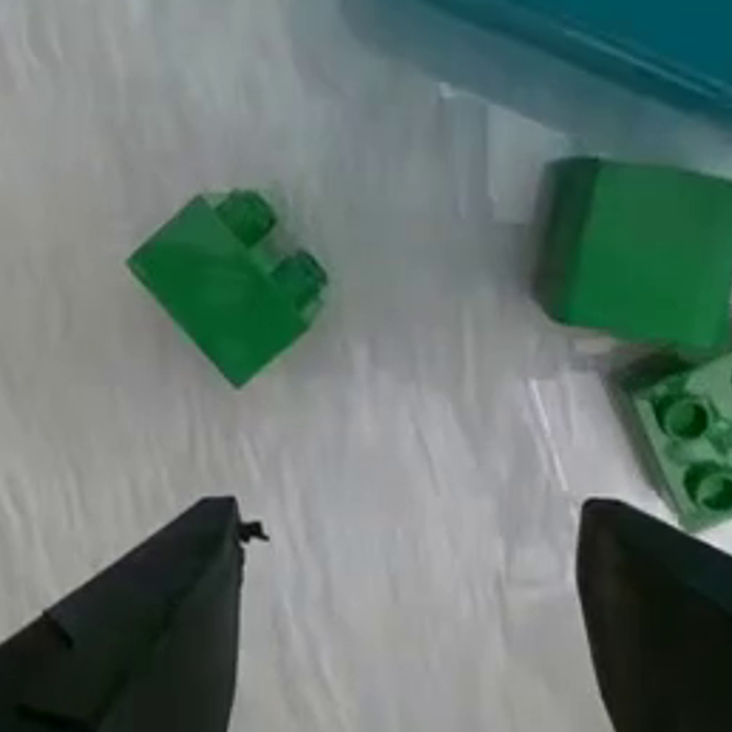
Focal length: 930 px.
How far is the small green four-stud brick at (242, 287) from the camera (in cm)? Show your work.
True span ≈ 3.2 cm
Opposite edges: (179, 213), (291, 344)
Span in pixels = √((291 − 179)² + (344 − 213)²) = 172 px
Depth = focal length × true span ÷ span in pixels = 930 × 3.2 ÷ 172 = 17.3 cm
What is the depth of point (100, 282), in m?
0.204
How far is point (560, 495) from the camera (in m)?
0.206
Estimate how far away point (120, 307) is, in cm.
20.5
